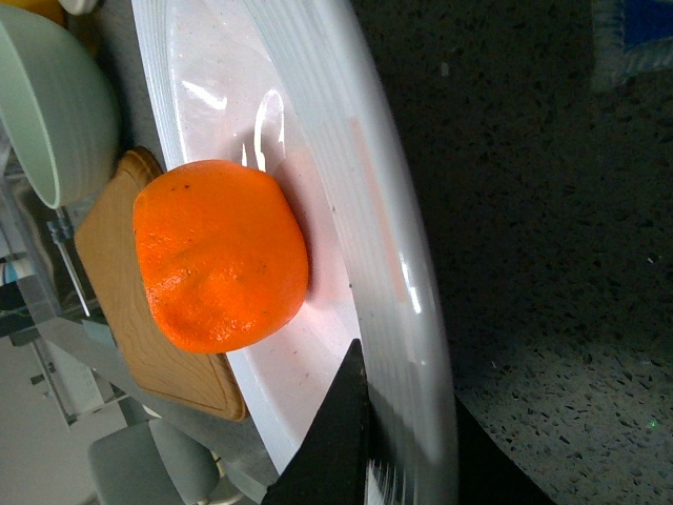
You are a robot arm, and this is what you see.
Q1. farther from camera: the orange located at (221, 268) or the spot at (76, 34)?
A1. spot at (76, 34)

Q2. Give me the range from the camera to the spot at (655, 144). [centimetres] Digits only.
A2. 9.2

Q3. Distance of the plate located at (389, 262) from the lens? [centimetres] Digits only.
A3. 6.1

Q4. what is distance of the spot at (182, 370) to the camera
[centimetres] Digits only.
A4. 38.6

